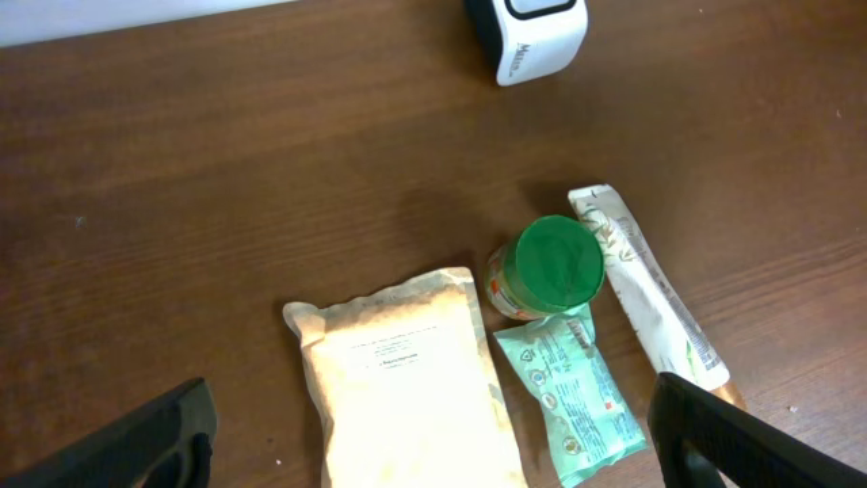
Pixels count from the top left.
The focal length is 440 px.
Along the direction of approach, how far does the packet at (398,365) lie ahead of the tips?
About 18.2 cm
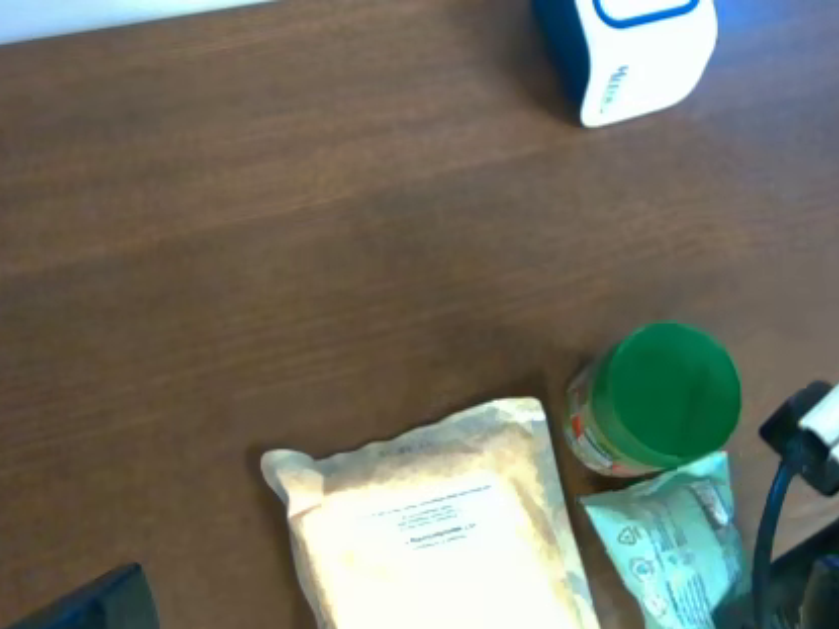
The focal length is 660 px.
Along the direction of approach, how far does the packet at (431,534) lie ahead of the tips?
About 18.5 cm
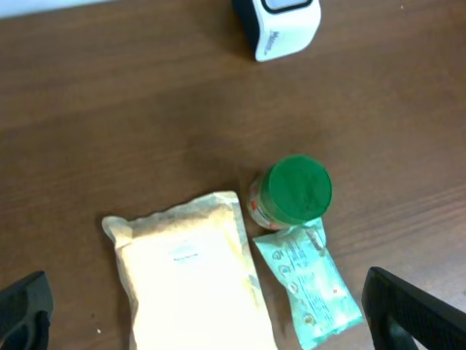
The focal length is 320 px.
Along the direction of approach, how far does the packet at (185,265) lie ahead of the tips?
About 18.0 cm
